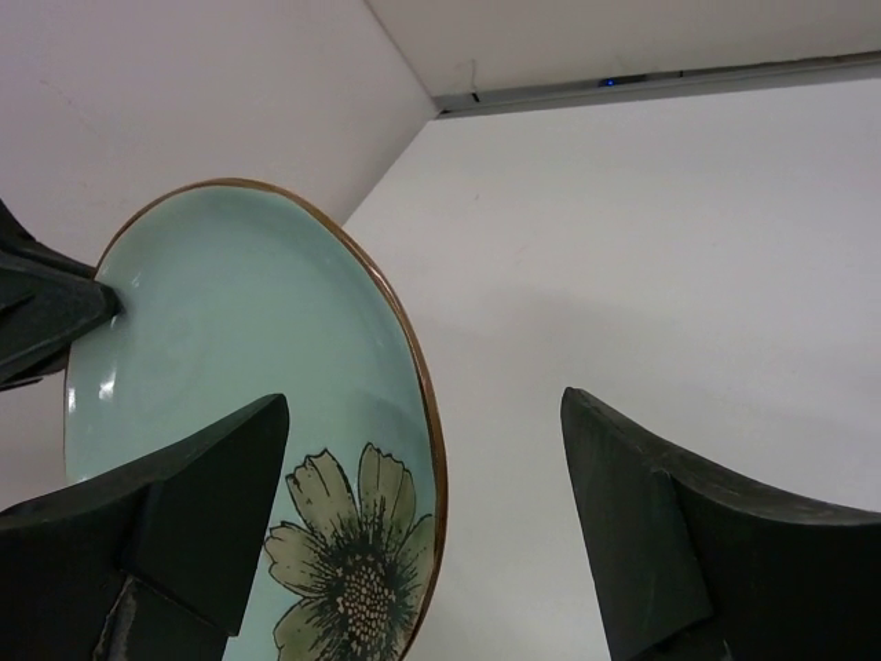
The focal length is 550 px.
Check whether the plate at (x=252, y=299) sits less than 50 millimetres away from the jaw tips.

No

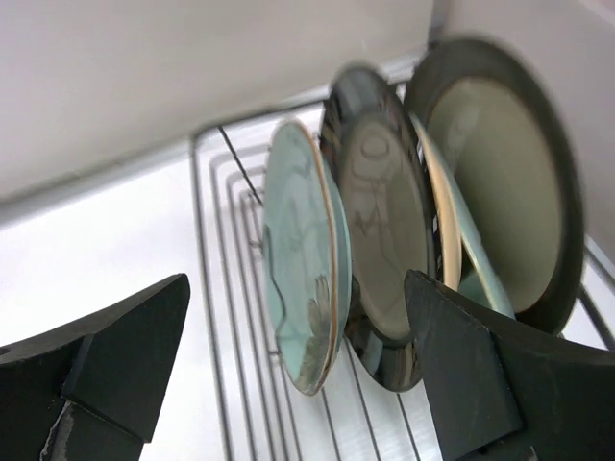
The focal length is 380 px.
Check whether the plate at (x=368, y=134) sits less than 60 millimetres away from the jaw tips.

No

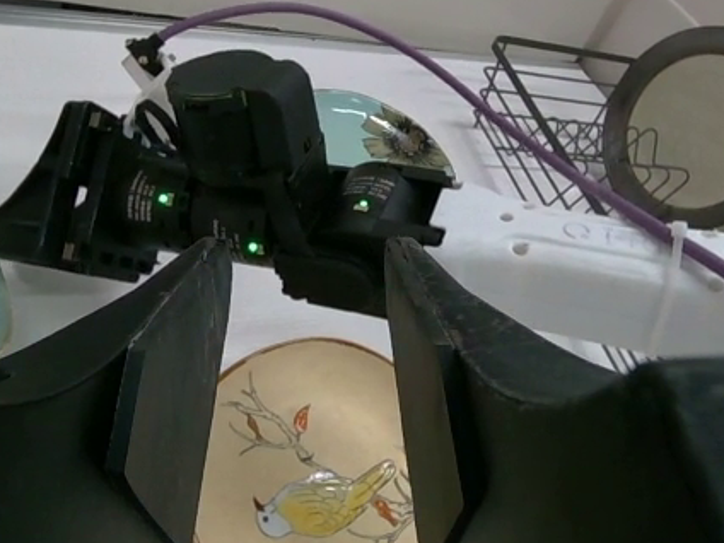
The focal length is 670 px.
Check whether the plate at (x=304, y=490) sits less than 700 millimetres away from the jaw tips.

Yes

